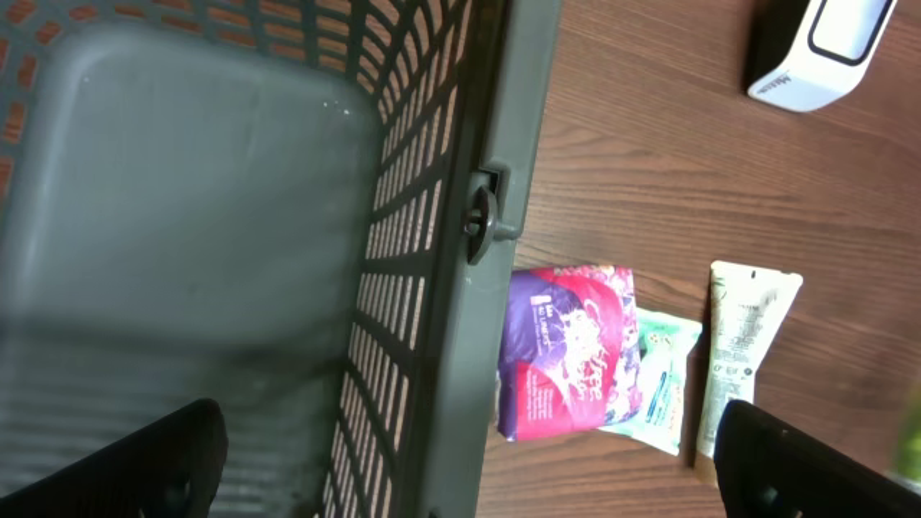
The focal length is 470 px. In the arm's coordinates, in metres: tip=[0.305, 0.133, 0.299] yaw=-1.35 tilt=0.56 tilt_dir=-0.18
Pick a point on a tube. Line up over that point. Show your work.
Tube: pixel (741, 354)
Spot straight below the gripper: (423, 382)
Gap right in the picture ≈ 0.334 m
Gap up in the picture ≈ -0.032 m (as if seen from straight overhead; perspective puts the point's pixel above the landing spot)
Picture right, in the arm's axes = (cos(yaw), sin(yaw)) = (cos(-1.35), sin(-1.35)) = (0.219, -0.976)
Picture up, in the arm's axes = (-sin(yaw), cos(yaw)) = (0.976, 0.219)
Move = gap right × picture right + gap up × picture up = 0.334 × (0.219, -0.976) + (-0.032) × (0.976, 0.219) = (0.042, -0.333) m
Target = tip + move = (0.305, 0.133) + (0.042, -0.333) = (0.347, -0.200) m
Length of the move = √(0.042² + (-0.333)²) = 0.336 m
Lined up before the move (within 0.02 m)? 0.336 ≥ 0.02, so no
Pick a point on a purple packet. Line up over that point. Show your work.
Purple packet: pixel (564, 344)
Spot straight below the gripper: (423, 382)
Gap right in the picture ≈ 0.145 m
Gap up in the picture ≈ -0.017 m (as if seen from straight overhead; perspective puts the point's pixel above the landing spot)
Picture right, in the arm's axes = (cos(yaw), sin(yaw)) = (cos(-1.35), sin(-1.35)) = (0.219, -0.976)
Picture up, in the arm's axes = (-sin(yaw), cos(yaw)) = (0.976, 0.219)
Move = gap right × picture right + gap up × picture up = 0.145 × (0.219, -0.976) + (-0.017) × (0.976, 0.219) = (0.015, -0.145) m
Target = tip + move = (0.305, 0.133) + (0.015, -0.145) = (0.320, -0.012) m
Length of the move = √(0.015² + (-0.145)²) = 0.146 m
Lined up before the move (within 0.02 m)? 0.146 ≥ 0.02, so no
